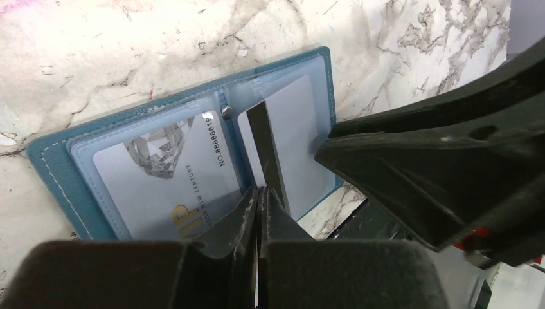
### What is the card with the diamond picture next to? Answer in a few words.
the card with a black stripe

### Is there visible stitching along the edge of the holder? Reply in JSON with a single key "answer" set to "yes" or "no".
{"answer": "yes"}

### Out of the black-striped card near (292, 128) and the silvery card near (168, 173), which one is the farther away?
The black-striped card.

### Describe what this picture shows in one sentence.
A black gripper reaches over an open blue card holder with two pale cards in it, lying on a marble-patterned surface.

